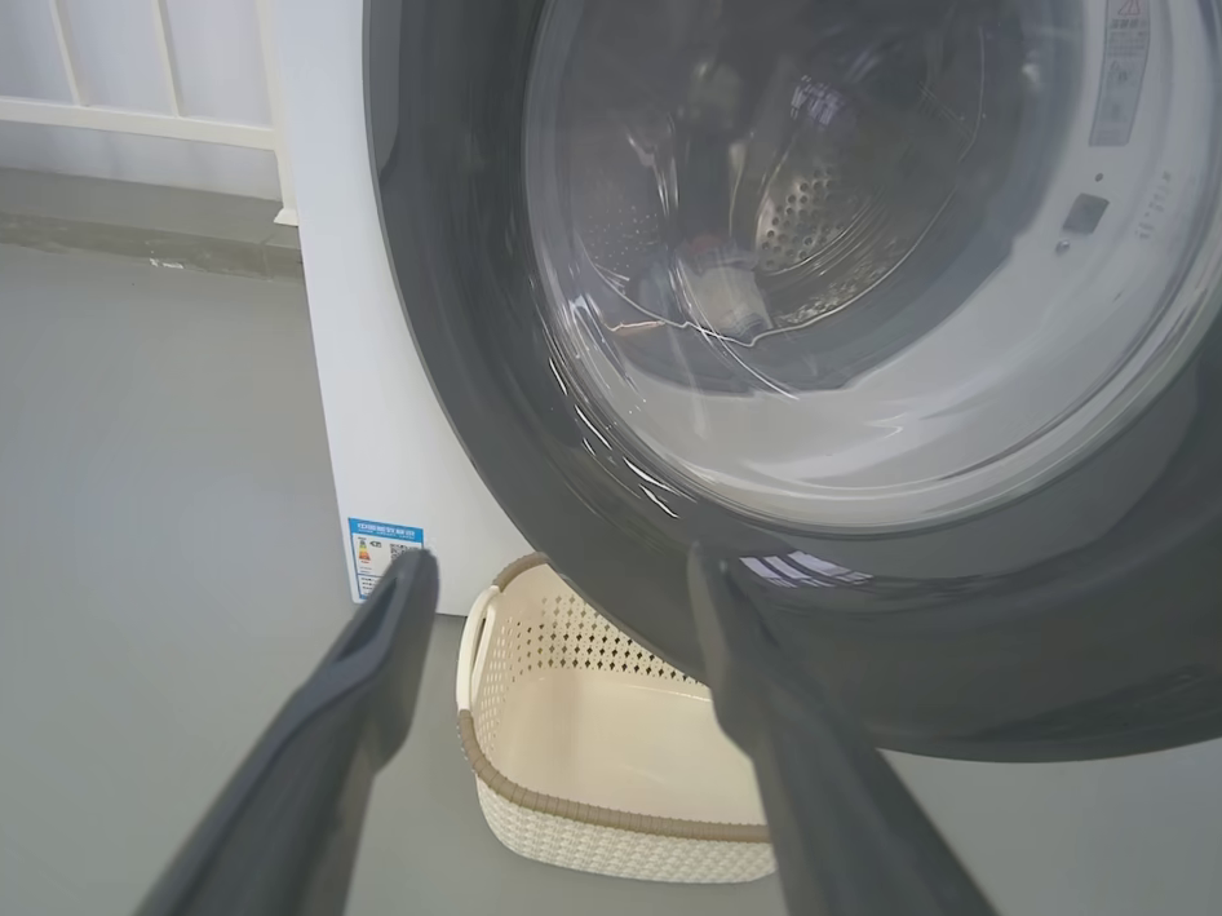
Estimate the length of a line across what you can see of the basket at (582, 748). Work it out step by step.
True size: about 24.6 cm
Opposite edges: (460, 650), (747, 880)
Size in pixels = sqrt((747 - 460)^2 + (880 - 650)^2) = 368 px
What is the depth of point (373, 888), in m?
0.421
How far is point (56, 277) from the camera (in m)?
1.009
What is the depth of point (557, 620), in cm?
54.7
